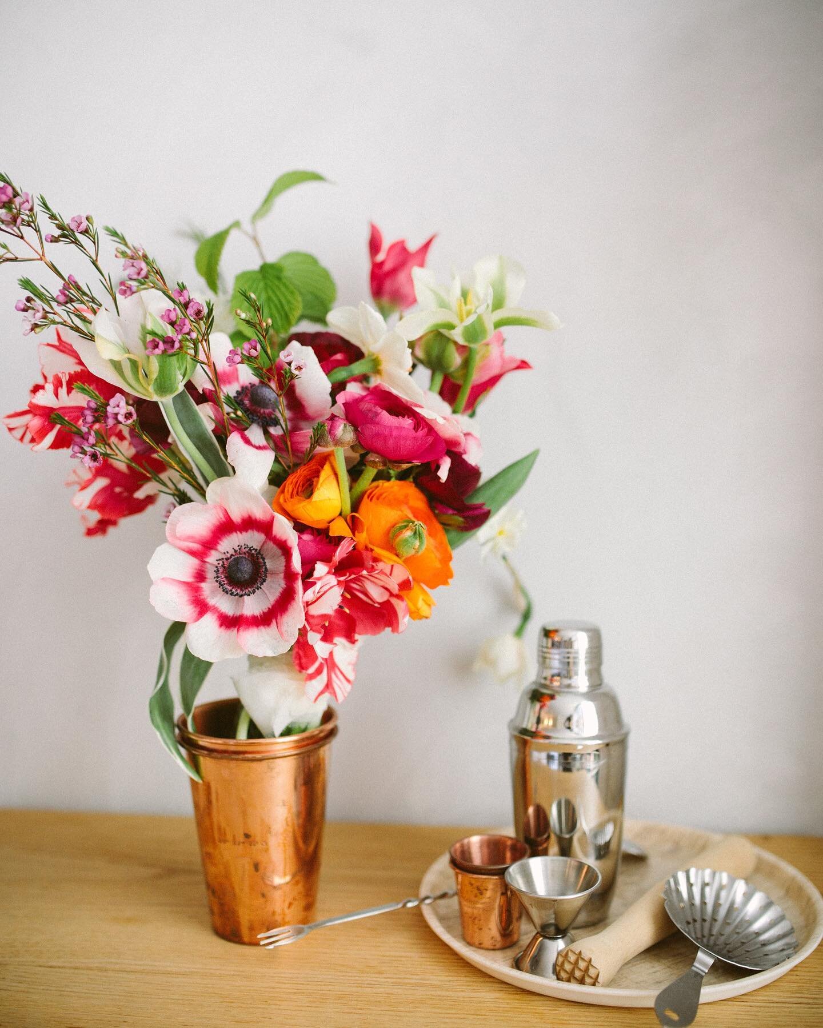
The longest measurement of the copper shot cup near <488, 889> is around 6.8 cm.
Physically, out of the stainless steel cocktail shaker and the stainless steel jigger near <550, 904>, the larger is the stainless steel cocktail shaker.
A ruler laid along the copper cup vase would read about 14.6 cm.
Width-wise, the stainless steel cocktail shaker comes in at 7.1 cm.
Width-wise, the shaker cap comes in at 4.2 cm.
